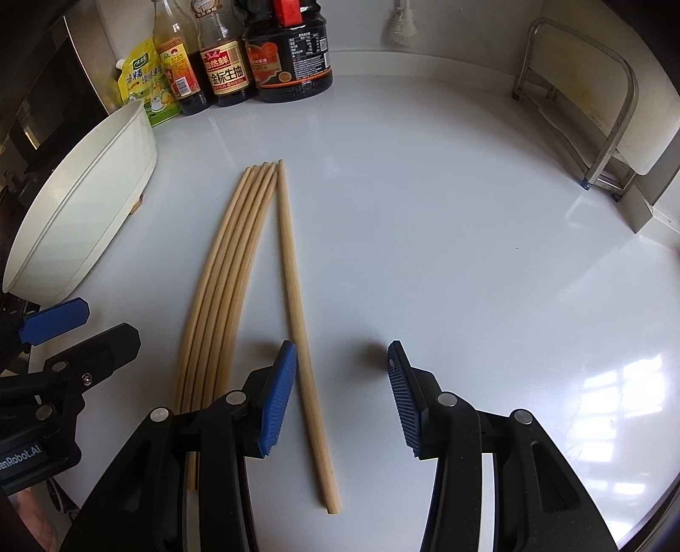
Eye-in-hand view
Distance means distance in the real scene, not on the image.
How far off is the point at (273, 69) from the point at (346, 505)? 38.4 centimetres
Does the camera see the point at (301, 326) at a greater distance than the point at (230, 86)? no
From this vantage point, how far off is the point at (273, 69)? 21.2 centimetres
